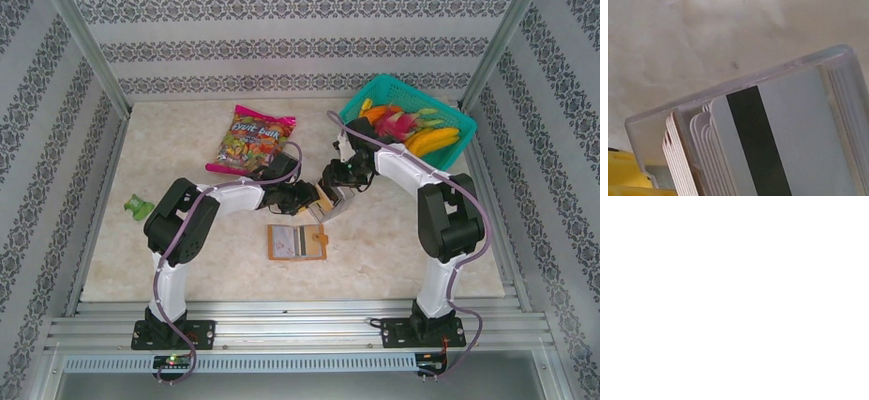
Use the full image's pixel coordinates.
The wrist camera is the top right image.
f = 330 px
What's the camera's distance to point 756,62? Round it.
0.16 metres.
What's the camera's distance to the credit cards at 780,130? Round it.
0.11 metres.
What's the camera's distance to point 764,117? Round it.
0.10 metres.
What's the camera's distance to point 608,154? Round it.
0.18 metres.
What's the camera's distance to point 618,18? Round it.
0.19 metres.
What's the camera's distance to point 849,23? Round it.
0.14 metres.
